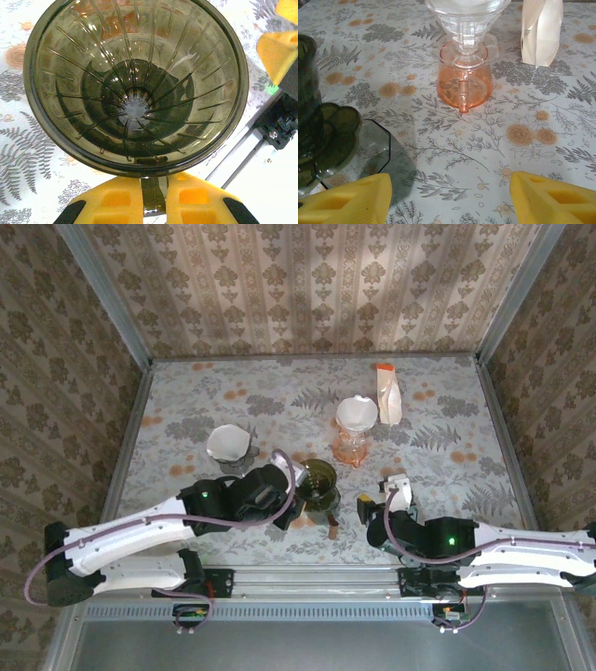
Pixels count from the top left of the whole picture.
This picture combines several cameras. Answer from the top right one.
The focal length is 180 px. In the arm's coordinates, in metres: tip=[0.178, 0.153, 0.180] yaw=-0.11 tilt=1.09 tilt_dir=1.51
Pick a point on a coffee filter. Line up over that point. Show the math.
Coffee filter: at (540, 28)
Going straight down, the gripper lands at: (464, 220)
Gap right in the image ≈ 0.162 m
Gap up in the image ≈ 0.289 m
Image right, in the arm's axes = (cos(yaw), sin(yaw)) = (cos(-0.11), sin(-0.11)) = (0.994, -0.110)
Image up, in the arm's axes = (-sin(yaw), cos(yaw)) = (0.110, 0.994)
Move = gap right * image right + gap up * image up = 0.162 * (0.994, -0.110) + 0.289 * (0.110, 0.994) = (0.193, 0.269) m
Target = tip + move = (0.178, 0.153) + (0.193, 0.269) = (0.371, 0.422) m
Distance to move = sqrt(0.193^2 + 0.269^2) = 0.331 m
Already lined up (within 0.02 m)? 0.331 >= 0.02, so no
